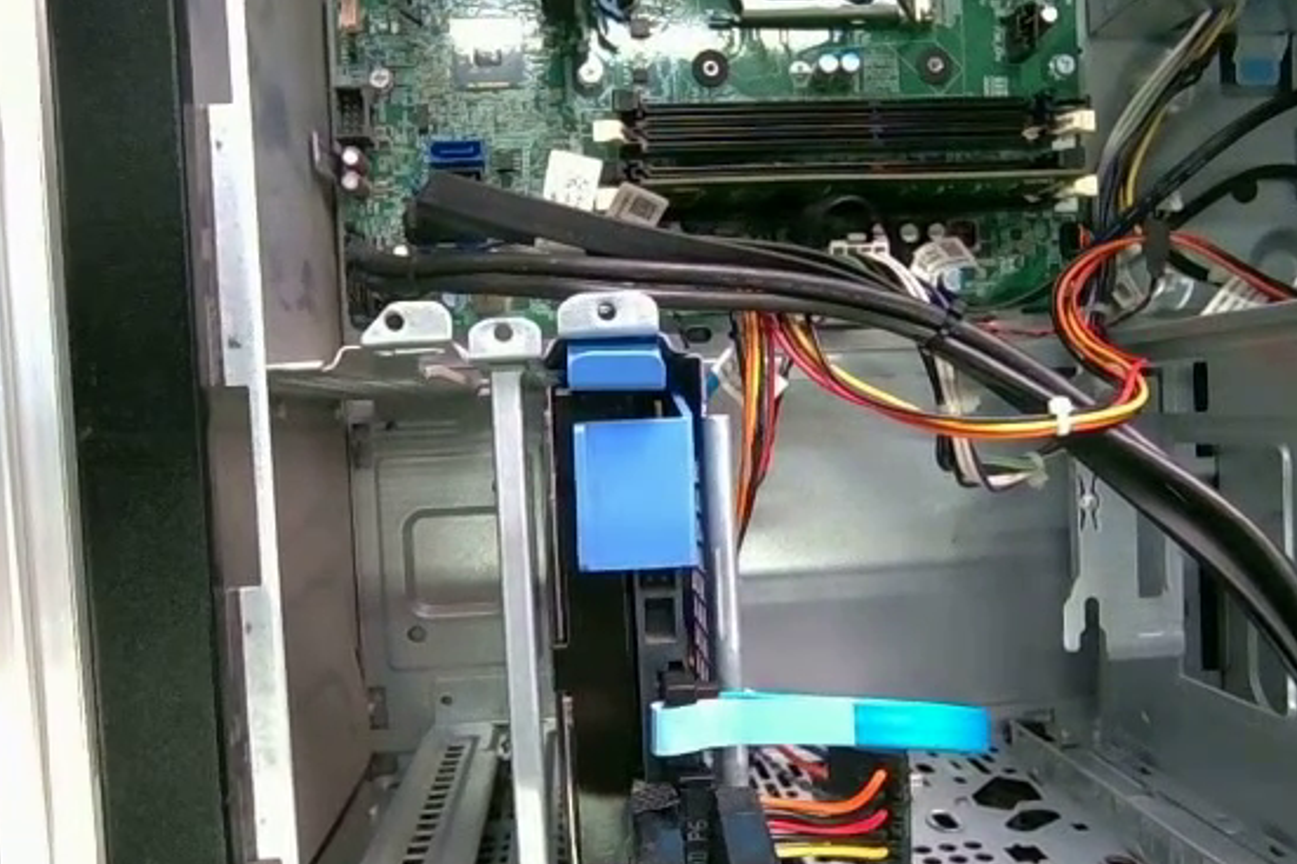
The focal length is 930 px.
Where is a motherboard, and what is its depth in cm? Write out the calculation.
Pixel: (813, 60)
Edge pixels: (335, 90), (1081, 90)
Size in pixels = 1081 - 335 = 746 px
True size ≈ 24.3 cm
Depth = focal length × true size / size in pixels = 930 × 24.3 / 746 = 30.3 cm
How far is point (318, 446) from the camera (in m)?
0.27
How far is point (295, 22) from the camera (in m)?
0.26
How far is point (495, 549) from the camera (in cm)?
31.2
